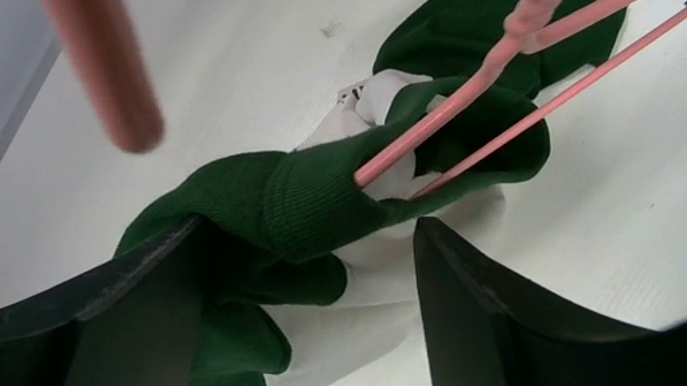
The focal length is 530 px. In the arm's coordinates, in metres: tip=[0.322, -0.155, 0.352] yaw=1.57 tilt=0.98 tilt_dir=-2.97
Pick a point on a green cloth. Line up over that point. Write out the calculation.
Green cloth: at (292, 206)
Going straight down, the gripper lands at: (311, 227)
Offset right in the image ≈ 0.000 m
Offset up in the image ≈ 0.006 m
Image right, in the arm's axes = (cos(yaw), sin(yaw)) = (cos(1.57), sin(1.57)) = (0.001, 1.000)
Image up, in the arm's axes = (-sin(yaw), cos(yaw)) = (-1.000, 0.001)
Move = offset right · image right + offset up · image up = 0.000 · (0.001, 1.000) + 0.006 · (-1.000, 0.001) = (-0.006, 0.000) m
Goal = tip + move = (0.322, -0.155) + (-0.006, 0.000) = (0.316, -0.155) m
Distance to move = √((-0.006)² + 0.000²) = 0.006 m
Lined up already (within 0.02 m)? 0.006 < 0.02, so yes
